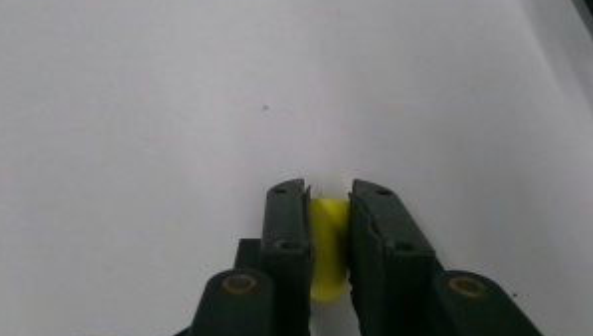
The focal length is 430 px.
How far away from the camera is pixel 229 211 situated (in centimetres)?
11.3

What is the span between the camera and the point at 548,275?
0.364 feet

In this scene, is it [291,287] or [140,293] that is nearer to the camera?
[291,287]

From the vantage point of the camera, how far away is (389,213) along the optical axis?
7.8cm

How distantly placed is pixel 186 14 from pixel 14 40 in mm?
50

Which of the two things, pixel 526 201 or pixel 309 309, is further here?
pixel 526 201

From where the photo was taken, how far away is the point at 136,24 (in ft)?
0.402

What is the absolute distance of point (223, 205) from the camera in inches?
4.47

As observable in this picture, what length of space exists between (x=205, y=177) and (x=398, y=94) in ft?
0.187

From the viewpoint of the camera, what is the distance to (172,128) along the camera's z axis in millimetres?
117

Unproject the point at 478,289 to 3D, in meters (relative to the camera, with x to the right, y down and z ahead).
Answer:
(0.027, 0.018, 0.064)

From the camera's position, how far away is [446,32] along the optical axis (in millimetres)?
123

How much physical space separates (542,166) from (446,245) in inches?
1.32

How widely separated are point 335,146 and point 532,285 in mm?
62

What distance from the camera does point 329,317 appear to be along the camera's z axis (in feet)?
0.357

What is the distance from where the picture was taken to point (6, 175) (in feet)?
0.377

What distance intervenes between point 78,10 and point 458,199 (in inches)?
4.66

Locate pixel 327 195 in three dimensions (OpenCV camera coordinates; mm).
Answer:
(8, 7, 114)

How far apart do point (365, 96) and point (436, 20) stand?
3.0 cm

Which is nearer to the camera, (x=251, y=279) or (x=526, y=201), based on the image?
(x=251, y=279)

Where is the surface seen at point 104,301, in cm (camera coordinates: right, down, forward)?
(-5.0, 3.5, 10.9)
